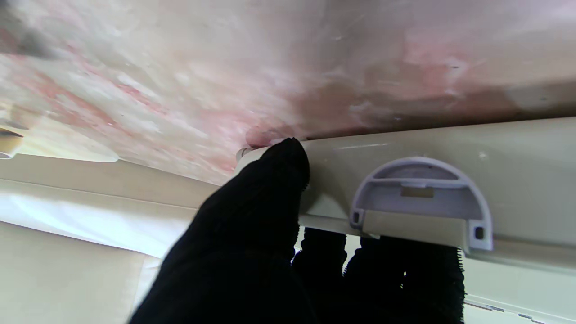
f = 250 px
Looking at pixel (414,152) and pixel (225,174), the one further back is pixel (225,174).
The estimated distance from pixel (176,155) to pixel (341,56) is 274 mm.
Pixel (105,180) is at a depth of 456 mm.
